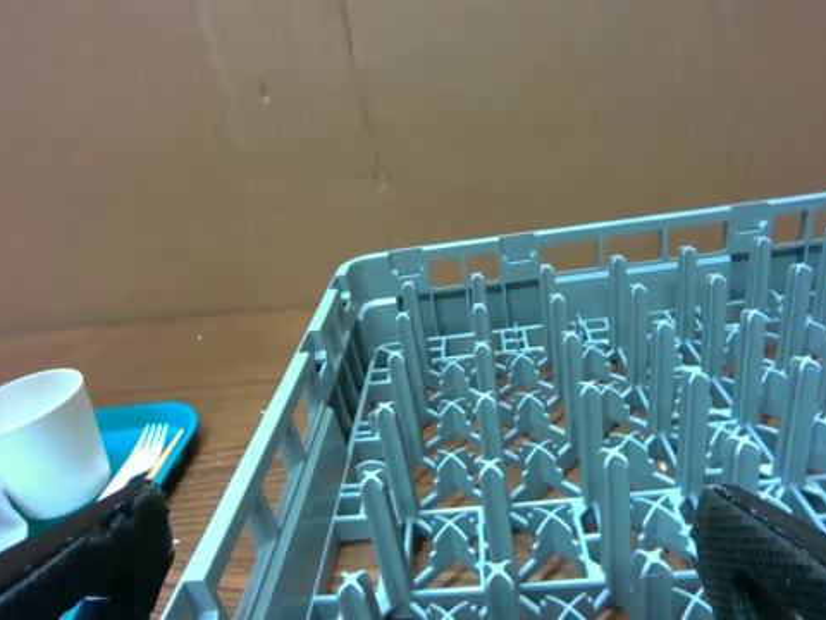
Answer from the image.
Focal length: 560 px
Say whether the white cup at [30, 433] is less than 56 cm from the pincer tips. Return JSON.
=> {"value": true}
